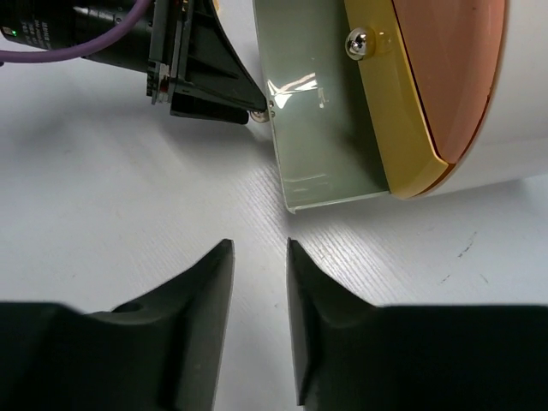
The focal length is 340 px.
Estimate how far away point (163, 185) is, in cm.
37.3
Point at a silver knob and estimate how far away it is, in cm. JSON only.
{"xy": [360, 42], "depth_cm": 24.0}
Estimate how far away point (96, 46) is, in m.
0.26
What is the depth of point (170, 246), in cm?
35.9
